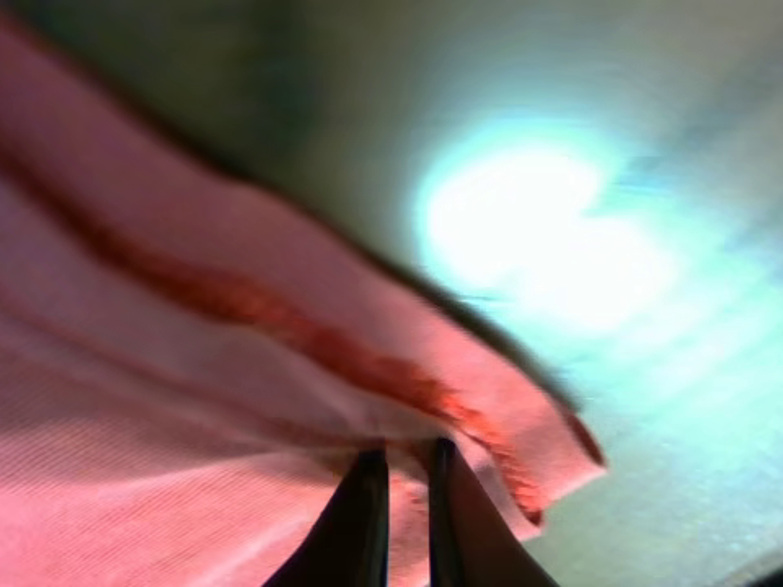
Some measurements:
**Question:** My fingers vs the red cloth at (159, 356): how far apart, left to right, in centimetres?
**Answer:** Left: 3.6 cm.

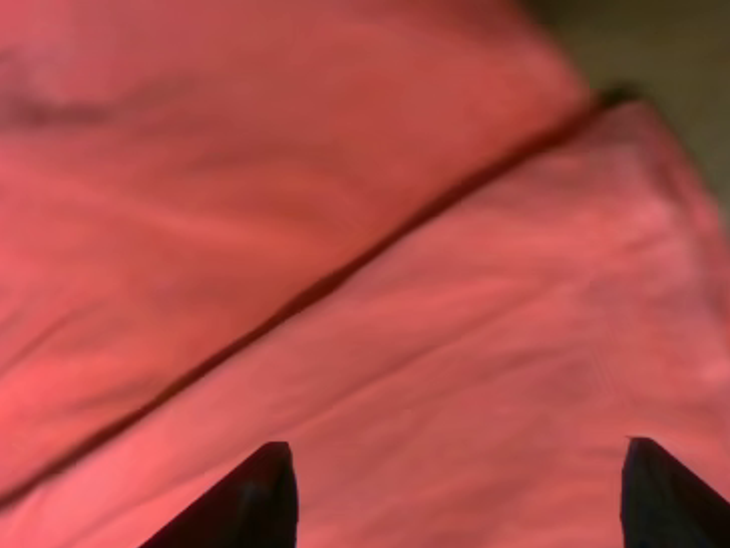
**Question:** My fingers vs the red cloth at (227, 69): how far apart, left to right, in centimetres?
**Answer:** Left: 7.8 cm.

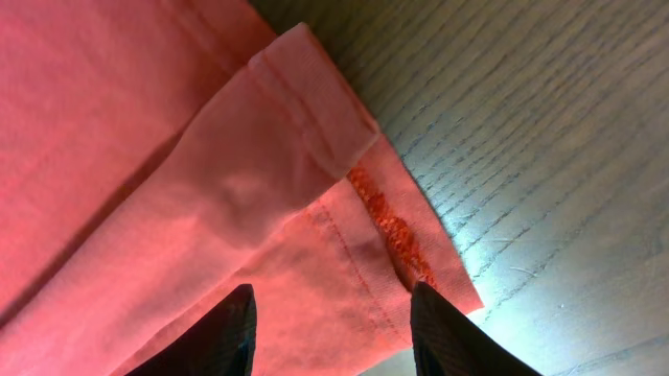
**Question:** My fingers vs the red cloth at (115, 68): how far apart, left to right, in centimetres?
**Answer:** Left: 6.4 cm.

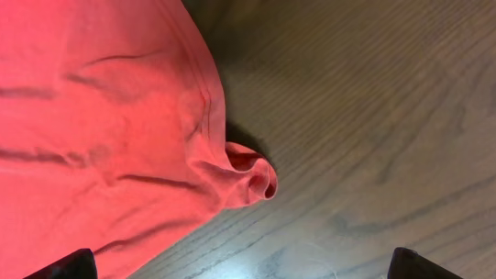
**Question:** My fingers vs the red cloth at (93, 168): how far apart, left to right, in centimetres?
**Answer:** Left: 12.7 cm.

